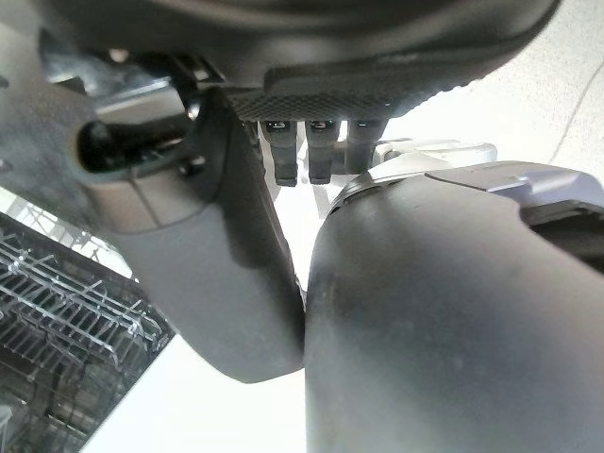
pixel (x=285, y=59) camera depth:
5.2 cm
range pixel (x=96, y=169) to pixel (x=580, y=224):
10.9 cm
shallower of pixel (x=411, y=206) and pixel (x=325, y=154):
pixel (x=411, y=206)
